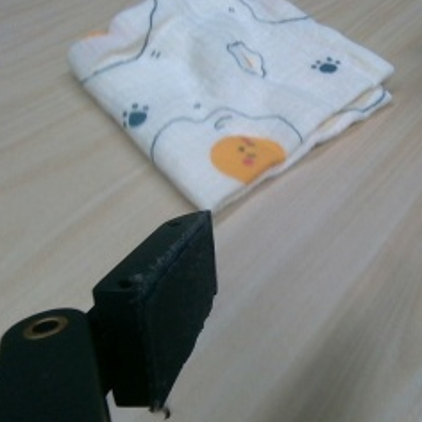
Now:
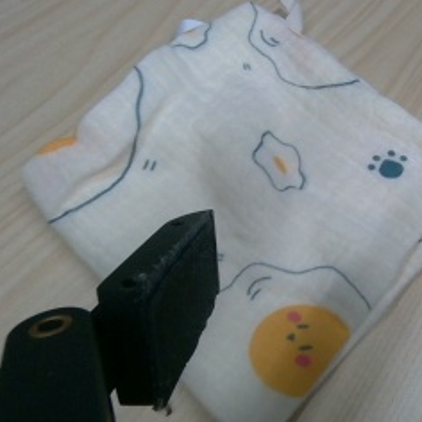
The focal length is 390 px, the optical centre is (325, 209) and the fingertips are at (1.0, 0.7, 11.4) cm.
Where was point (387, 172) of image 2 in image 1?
[324, 70]
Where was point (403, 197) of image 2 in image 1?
[335, 83]
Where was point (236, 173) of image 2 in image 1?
[214, 54]
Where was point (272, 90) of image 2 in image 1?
[248, 23]
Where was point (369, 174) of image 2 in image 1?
[311, 70]
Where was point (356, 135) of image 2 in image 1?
[305, 48]
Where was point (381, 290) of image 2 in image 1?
[312, 131]
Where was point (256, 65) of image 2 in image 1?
[238, 9]
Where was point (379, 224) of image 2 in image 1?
[316, 97]
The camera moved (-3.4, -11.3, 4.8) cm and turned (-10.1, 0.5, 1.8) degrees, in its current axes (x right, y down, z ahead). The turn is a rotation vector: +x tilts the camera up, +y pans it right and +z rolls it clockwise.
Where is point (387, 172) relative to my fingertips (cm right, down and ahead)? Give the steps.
Match in image 1: (324, 70)
Lens distortion: small
Corrected for the turn = (324, 70) rotated by (10.1, -0.5, -1.8) degrees = (314, -13)
Disparity in y = -13 - 172 = -185 px
Pixels from centre = -13 - 209 = -222 px
Depth = (focal length * move down - pixels from centre * move ahead) / disparity = (390 * (-11.3) - (-222) * 4.8) / (-185) = (-4407 - (-1065.6)) / (-185) = -3341.4 / (-185) = 18.1 cm
Right of the camera = (x - centre x) * depth / focal length = (387 - 325) * 18.1 / 390 = 2.9 cm
Down from the camera = (y - centre y) * depth / focal length = (172 - 209) * 18.1 / 390 = -1.7 cm
Offset = (right, down, depth) - fingertips = (2.9, -1.7, 18.1) - (1.0, 0.7, 11.4) = (1.9, -2.4, 6.7) cm
Between the fingers? no
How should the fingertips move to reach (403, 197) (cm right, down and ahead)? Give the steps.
Match in image 1: (335, 83)
Lens distortion: small
Corrected for the turn = (335, 83) rotated by (10.1, -0.5, -1.8) degrees = (327, 1)
Disparity in y = 1 - 197 = -196 px
Pixels from centre = 1 - 209 = -208 px
Depth = (focal length * move down - pixels from centre * move ahead) / disparity = (390 * (-11.3) - (-208) * 4.8) / (-196) = (-4407 - (-998.4)) / (-196) = -3408.6 / (-196) = 17.4 cm
Right of the camera = (x - centre x) * depth / focal length = (403 - 325) * 17.4 / 390 = 3.5 cm
Down from the camera = (y - centre y) * depth / focal length = (197 - 209) * 17.4 / 390 = -0.5 cm
Offset = (right, down, depth) - fingertips = (3.5, -0.5, 17.4) - (1.0, 0.7, 11.4) = (2.5, -1.2, 6.0) cm
Between the fingers? no
